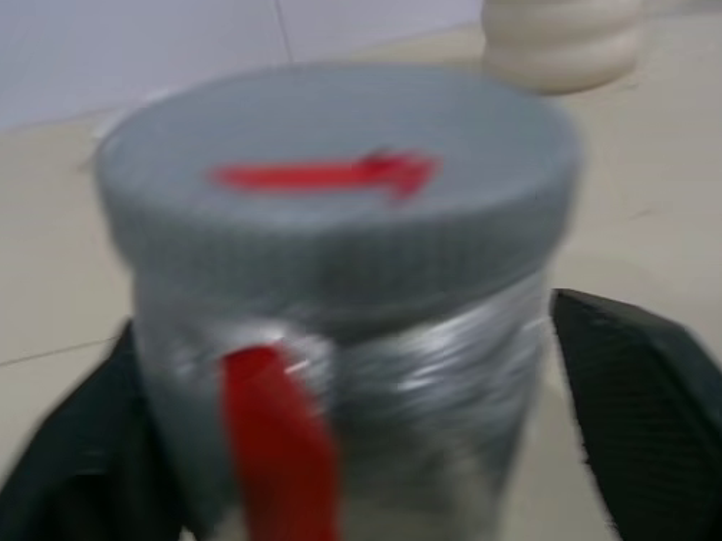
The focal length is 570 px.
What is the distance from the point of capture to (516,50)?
1.240 feet

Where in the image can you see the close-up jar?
(336, 356)

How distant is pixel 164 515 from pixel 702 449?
0.063 meters

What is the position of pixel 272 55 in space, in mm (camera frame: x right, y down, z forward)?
(-94, -228, 594)

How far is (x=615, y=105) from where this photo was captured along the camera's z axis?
351mm

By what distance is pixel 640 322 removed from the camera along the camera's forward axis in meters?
0.072

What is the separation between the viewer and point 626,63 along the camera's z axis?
0.370m

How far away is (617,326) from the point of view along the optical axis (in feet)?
0.241

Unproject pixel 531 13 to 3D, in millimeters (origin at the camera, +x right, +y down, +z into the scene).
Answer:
(108, -163, 358)

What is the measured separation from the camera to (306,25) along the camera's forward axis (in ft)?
1.912

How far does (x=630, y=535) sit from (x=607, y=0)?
1.180 feet

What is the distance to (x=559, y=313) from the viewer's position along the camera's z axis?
8.8 centimetres

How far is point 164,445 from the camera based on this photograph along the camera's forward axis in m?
0.064
